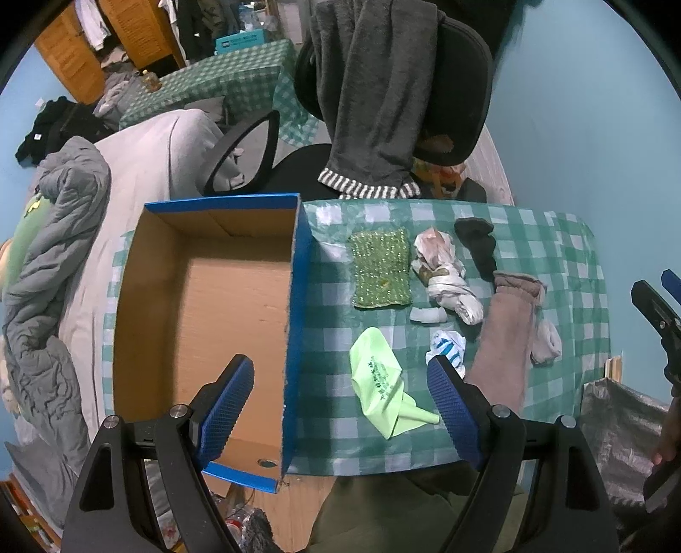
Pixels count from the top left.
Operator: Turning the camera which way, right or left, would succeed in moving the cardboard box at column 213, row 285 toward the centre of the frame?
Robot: left
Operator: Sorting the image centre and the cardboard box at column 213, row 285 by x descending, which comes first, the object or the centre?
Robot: the centre
